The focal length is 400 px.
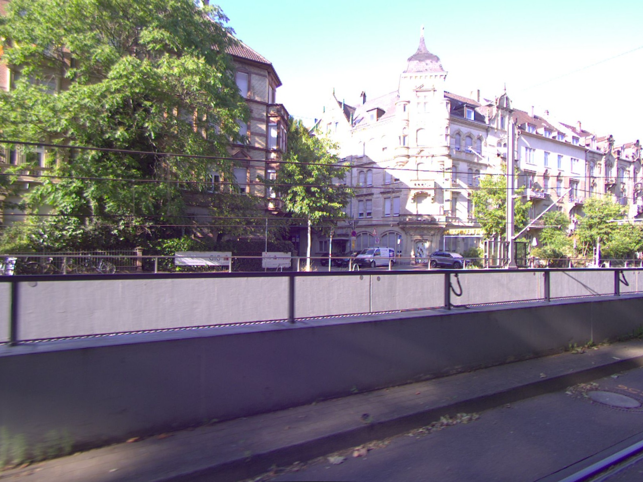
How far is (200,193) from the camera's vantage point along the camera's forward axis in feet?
96.5

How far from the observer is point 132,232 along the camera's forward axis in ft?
71.7

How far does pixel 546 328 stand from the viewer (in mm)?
5318

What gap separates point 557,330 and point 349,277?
8168 mm

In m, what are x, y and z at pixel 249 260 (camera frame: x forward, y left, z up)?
(25.34, 4.64, -1.21)

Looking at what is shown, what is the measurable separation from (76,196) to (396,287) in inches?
723

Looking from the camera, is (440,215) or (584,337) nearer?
(584,337)

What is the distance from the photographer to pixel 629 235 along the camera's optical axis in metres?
52.6

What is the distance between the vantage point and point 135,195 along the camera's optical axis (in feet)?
66.7

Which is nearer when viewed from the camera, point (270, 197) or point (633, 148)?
point (270, 197)

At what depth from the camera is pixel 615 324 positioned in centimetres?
639

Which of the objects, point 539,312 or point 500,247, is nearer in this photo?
point 539,312

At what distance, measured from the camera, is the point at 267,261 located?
85.1 feet

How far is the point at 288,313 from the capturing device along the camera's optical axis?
479 inches

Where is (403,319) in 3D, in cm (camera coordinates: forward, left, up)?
(1478, -305, -283)

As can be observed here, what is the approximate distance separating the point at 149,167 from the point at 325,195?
1119 cm

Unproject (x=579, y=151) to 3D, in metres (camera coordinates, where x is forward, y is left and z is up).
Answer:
(57.64, -37.07, 12.38)

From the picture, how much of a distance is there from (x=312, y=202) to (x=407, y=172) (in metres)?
23.1

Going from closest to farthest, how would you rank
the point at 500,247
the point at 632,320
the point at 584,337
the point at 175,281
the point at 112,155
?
the point at 584,337, the point at 632,320, the point at 175,281, the point at 500,247, the point at 112,155

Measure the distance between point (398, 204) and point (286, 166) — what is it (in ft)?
79.1

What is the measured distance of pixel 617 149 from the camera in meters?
64.1

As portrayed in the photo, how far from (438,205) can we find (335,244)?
13.7 metres

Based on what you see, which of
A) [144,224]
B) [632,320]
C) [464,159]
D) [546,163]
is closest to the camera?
[632,320]
